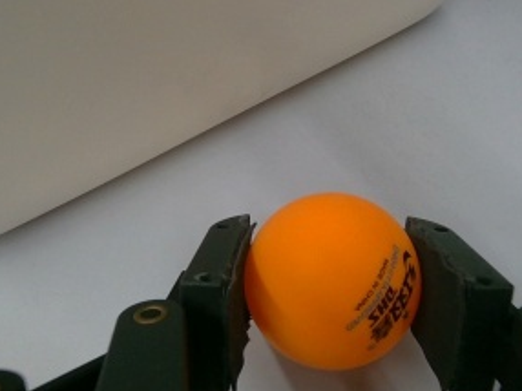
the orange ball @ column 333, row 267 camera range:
2.6 in
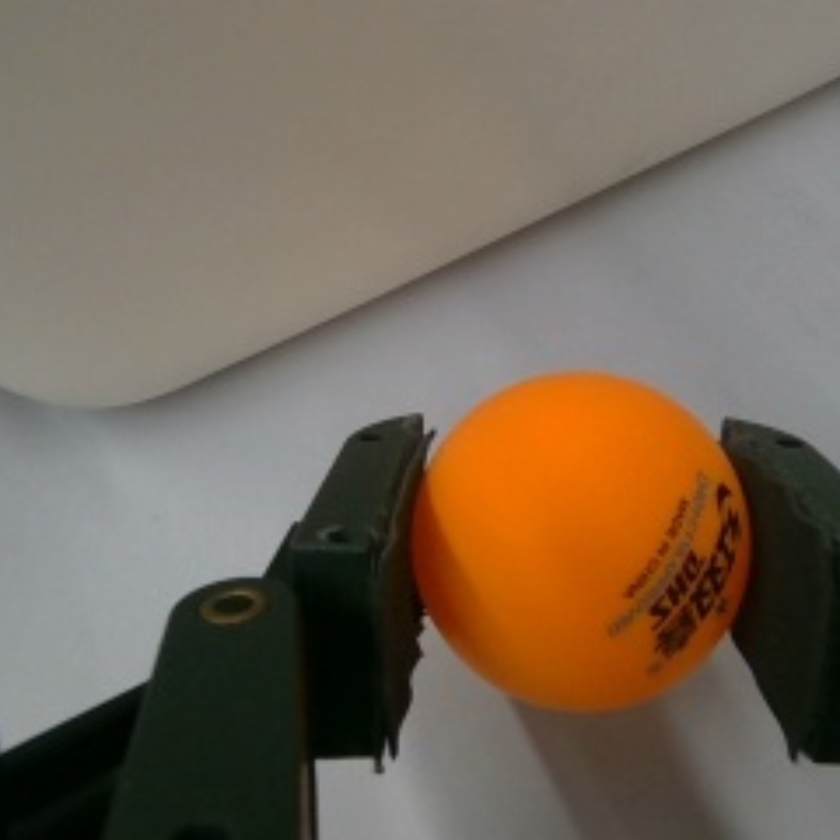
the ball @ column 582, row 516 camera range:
2.5 in
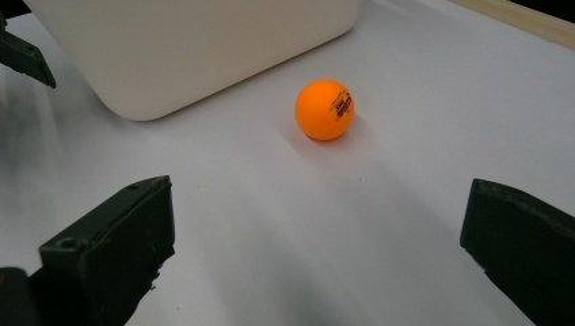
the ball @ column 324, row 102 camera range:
7.3 in
